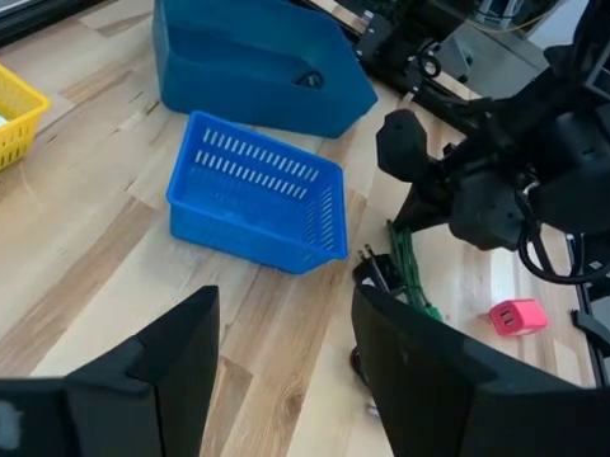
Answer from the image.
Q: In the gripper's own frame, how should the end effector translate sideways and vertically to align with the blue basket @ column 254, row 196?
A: Left 1.0 centimeters, down 5.2 centimeters.
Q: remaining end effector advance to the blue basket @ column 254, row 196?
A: Roughly 30.6 centimeters.
